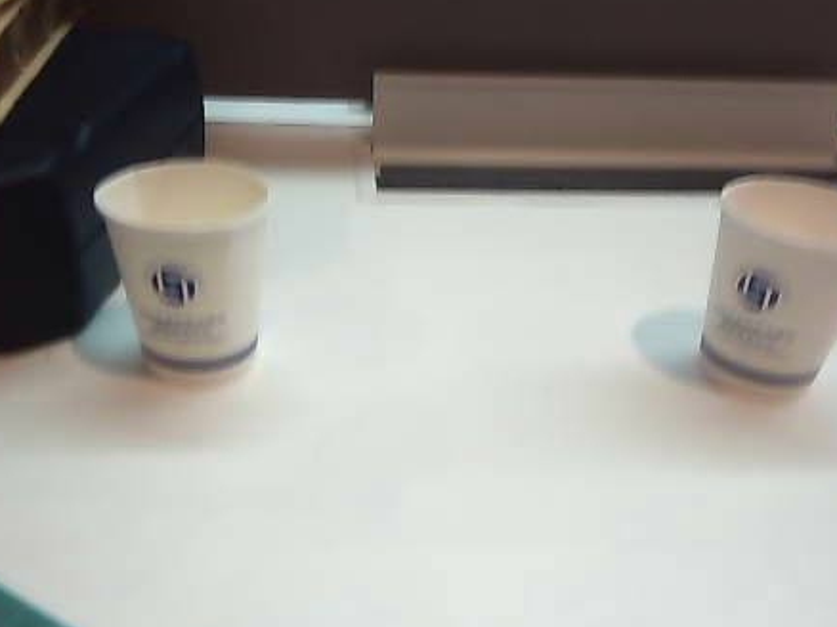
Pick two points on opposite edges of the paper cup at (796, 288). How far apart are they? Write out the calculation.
True size ≈ 9.9 cm
Endpoints: (782, 390), (811, 182)
Apparent size = √((811 − 782)² + (390 − 182)²) = 210 px
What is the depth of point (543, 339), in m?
0.448
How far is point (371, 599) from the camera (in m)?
0.301
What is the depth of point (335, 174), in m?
0.624
